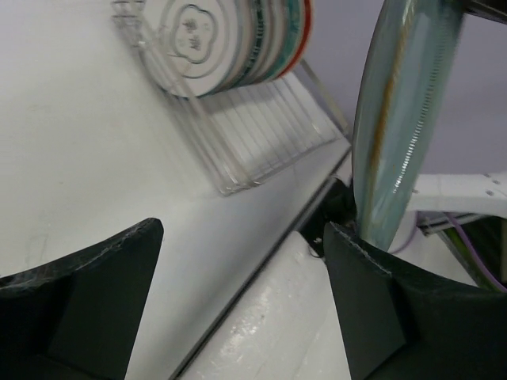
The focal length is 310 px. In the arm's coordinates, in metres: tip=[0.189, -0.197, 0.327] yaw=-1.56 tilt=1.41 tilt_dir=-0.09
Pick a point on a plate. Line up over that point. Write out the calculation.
Plate: at (201, 32)
Where the gripper would land: (116, 308)
Offset right in the image ≈ 0.017 m
Offset up in the image ≈ 0.390 m
Image right, in the arm's axes = (cos(yaw), sin(yaw)) = (cos(-1.56), sin(-1.56)) = (0.011, -1.000)
Image up, in the arm's axes = (-sin(yaw), cos(yaw)) = (1.000, 0.011)
Move = offset right · image right + offset up · image up = 0.017 · (0.011, -1.000) + 0.390 · (1.000, 0.011) = (0.390, -0.013) m
Target = tip + move = (0.189, -0.197) + (0.390, -0.013) = (0.579, -0.210) m
Distance to move = √(0.390² + (-0.013)²) = 0.390 m
Lined up before the move (within 0.02 m)? 0.390 ≥ 0.02, so no
